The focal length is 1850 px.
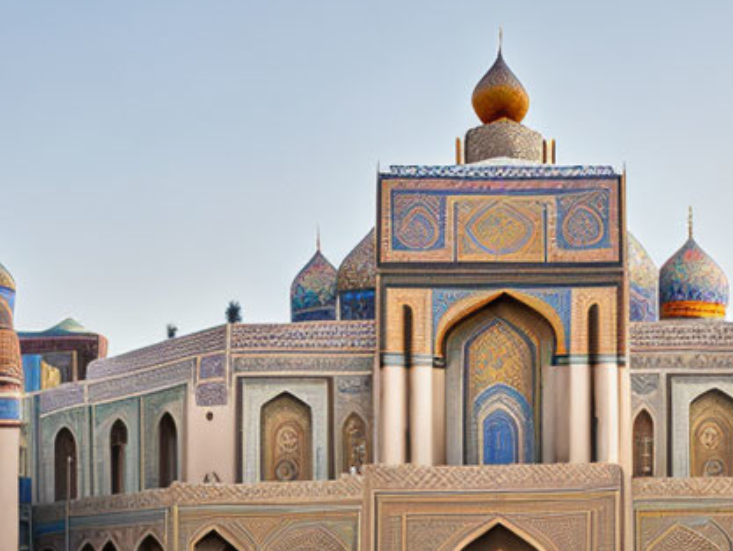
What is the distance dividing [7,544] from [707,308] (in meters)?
22.7

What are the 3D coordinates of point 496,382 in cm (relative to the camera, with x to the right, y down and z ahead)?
(350, 289, 4969)

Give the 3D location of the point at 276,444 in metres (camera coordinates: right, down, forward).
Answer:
(-2.46, 4.66, 51.36)

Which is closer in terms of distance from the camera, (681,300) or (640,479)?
(640,479)

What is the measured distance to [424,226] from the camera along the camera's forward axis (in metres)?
49.5

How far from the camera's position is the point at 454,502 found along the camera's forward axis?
145ft

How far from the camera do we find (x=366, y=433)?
166 ft

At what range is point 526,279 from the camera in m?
48.9

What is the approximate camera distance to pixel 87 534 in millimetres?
51588

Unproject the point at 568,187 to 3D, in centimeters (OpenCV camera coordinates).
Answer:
(538, -234, 4910)

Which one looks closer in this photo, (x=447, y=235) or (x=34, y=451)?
(x=447, y=235)

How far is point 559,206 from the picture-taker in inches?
1932

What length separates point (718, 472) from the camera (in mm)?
49706

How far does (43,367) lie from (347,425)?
17049 mm

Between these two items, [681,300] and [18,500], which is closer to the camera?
[18,500]

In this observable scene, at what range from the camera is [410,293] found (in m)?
49.3

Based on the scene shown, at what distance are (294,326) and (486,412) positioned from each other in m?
6.01

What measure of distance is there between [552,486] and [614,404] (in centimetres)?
453

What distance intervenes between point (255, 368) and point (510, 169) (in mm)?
8996

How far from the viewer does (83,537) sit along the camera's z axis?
51783mm

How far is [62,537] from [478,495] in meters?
14.5
